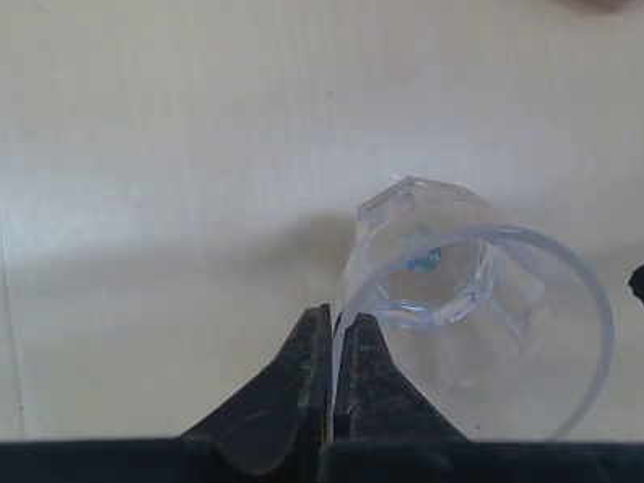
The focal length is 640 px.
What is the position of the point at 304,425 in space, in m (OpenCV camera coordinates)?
(-0.002, 0.024, 0.083)

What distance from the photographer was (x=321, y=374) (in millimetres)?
103

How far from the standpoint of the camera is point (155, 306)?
259 millimetres

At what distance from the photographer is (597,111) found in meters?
0.292

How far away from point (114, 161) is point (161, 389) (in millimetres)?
92

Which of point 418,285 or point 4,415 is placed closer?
point 418,285

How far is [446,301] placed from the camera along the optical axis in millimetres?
198

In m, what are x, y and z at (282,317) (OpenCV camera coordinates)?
(-0.016, 0.032, 0.267)

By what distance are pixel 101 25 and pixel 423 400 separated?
0.221 meters

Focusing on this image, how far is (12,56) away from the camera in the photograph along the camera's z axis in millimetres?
250

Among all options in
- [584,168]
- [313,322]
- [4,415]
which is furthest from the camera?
[584,168]

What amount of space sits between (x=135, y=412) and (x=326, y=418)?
0.189 meters

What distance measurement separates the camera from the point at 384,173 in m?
0.275

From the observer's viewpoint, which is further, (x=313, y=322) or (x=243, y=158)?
(x=243, y=158)

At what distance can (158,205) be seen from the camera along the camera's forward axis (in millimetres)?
259

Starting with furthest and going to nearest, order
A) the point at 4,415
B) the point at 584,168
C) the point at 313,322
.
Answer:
the point at 584,168
the point at 4,415
the point at 313,322

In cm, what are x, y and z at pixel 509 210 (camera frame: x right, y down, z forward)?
(8.6, -1.4, 28.5)

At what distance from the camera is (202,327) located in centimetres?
26.2

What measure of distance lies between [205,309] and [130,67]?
0.330ft

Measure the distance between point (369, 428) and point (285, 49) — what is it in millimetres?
215

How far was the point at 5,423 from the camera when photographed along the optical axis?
0.817ft

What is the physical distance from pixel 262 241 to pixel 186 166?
43 mm

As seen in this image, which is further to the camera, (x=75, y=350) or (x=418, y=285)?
(x=75, y=350)
